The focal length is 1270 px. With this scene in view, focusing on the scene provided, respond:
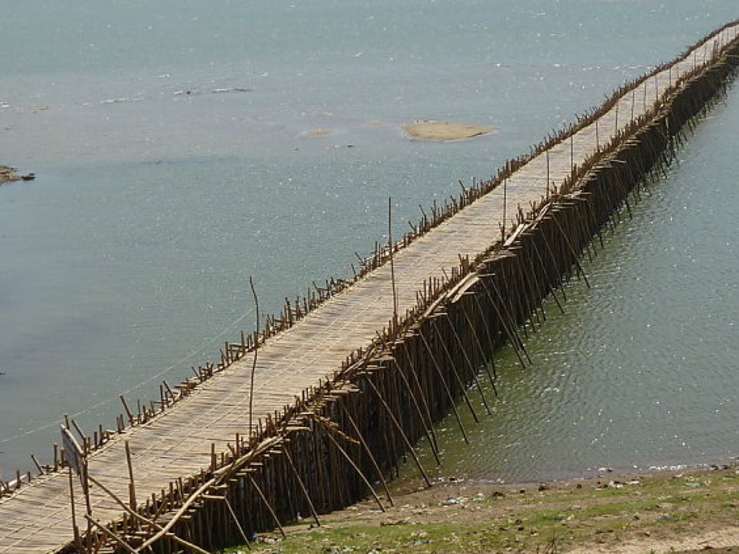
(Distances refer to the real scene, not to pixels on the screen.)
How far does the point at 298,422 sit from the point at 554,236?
16.2 meters

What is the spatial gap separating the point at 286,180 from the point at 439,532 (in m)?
35.3

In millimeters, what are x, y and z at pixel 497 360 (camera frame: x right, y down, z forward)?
(3071, 2016, 30395)

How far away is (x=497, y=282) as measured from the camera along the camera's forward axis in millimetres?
30809

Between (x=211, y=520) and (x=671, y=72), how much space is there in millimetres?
49104

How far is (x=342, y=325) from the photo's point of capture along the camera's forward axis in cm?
2678

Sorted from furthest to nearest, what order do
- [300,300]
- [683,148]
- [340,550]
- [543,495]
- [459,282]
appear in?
[683,148]
[300,300]
[459,282]
[543,495]
[340,550]

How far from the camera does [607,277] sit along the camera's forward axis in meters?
36.4

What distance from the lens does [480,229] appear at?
33.9 m

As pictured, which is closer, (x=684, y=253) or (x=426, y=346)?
(x=426, y=346)

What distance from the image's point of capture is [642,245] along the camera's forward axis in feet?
130

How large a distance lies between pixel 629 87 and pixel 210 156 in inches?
782

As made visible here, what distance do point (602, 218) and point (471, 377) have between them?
13838 millimetres

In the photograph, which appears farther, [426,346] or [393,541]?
[426,346]

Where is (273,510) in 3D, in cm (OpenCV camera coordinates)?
(-155, 376, 2040)

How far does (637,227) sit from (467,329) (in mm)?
14685

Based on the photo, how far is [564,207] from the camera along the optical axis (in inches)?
1405

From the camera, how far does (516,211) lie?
1409 inches

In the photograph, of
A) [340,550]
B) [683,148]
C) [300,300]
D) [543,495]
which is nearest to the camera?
[340,550]

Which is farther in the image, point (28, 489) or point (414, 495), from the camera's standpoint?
point (414, 495)

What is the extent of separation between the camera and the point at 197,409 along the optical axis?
22744 millimetres

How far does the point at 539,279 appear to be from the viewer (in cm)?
3438

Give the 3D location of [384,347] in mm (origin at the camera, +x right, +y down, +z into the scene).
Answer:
(291, 1364, 24384)
